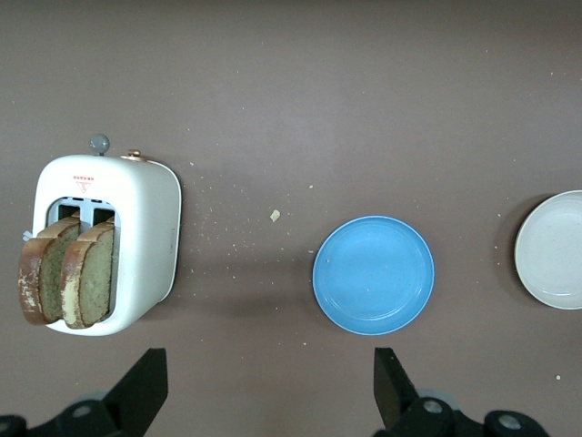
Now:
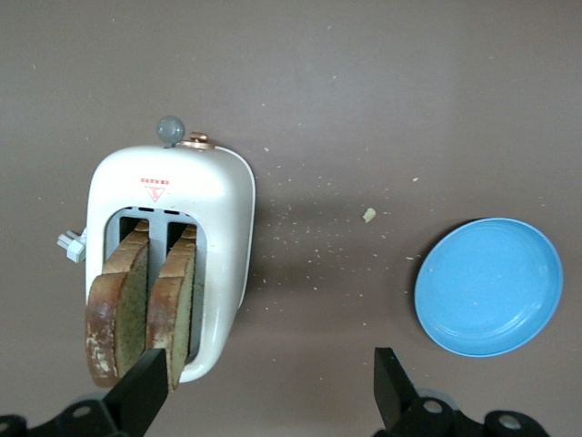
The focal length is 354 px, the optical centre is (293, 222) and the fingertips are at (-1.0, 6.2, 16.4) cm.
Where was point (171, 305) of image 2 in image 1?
[80, 256]
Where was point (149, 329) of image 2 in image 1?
[63, 272]
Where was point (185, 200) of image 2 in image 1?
[106, 192]
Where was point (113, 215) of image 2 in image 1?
[53, 203]
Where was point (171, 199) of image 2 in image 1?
[95, 191]
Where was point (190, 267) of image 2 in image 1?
[107, 240]
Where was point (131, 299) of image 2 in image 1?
[58, 260]
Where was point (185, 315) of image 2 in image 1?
[101, 276]
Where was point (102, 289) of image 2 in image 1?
[32, 245]
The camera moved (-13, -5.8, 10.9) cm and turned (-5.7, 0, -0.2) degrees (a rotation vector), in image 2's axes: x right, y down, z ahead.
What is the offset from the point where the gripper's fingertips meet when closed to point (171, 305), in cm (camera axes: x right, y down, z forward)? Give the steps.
In image 1: (80, 256)
Lens distortion: small
Without the rotation = (80, 256) rotated by (5.7, 0, 0.2) degrees = (81, 220)
Disparity in x = 81 - 171 = -90 px
Pixels from centre = 81 - 293 = -212 px
Depth = (focal length × move right - pixels from centre × move ahead) / disparity = (354 × (-13) - (-212) × 10.9) / (-90) = (-4602 - (-2310.8)) / (-90) = -2291.2 / (-90) = 25.5 cm
Right of the camera ≈ -8.9 cm
Down from the camera ≈ 6.0 cm
Offset = (right, down, depth) - fingertips = (-8.9, 6.0, 25.5) - (-1.0, 6.2, 16.4) = (-7.9, -0.2, 9.1) cm
Between the fingers? no
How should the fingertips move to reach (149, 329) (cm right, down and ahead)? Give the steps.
In image 1: (63, 272)
Lens distortion: small
Without the rotation = (63, 272) rotated by (5.7, 0, 0.2) degrees = (65, 236)
Disparity in y = 236 - 329 = -93 px
Pixels from centre = 236 - 222 = 14 px
Depth = (focal length × move down - pixels from centre × move ahead) / disparity = (354 × (-5.8) - 14 × 10.9) / (-93) = (-2053.2 - 152.6) / (-93) = -2205.8 / (-93) = 23.7 cm
Right of the camera ≈ -9.8 cm
Down from the camera ≈ 7.2 cm
Offset = (right, down, depth) - fingertips = (-9.8, 7.2, 23.7) - (-1.0, 6.2, 16.4) = (-8.8, 1.0, 7.3) cm
Between the fingers? no
